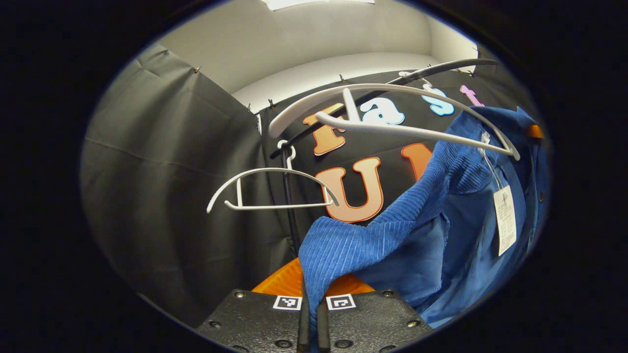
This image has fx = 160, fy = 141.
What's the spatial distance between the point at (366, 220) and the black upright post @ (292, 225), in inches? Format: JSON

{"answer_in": 18}

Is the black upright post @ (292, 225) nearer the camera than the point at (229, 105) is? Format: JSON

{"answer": true}

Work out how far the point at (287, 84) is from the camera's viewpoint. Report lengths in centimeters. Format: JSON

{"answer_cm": 136}

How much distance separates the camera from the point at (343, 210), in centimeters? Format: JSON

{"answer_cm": 73}

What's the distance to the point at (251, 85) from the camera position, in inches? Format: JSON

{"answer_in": 61}

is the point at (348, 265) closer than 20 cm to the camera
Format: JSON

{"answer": true}

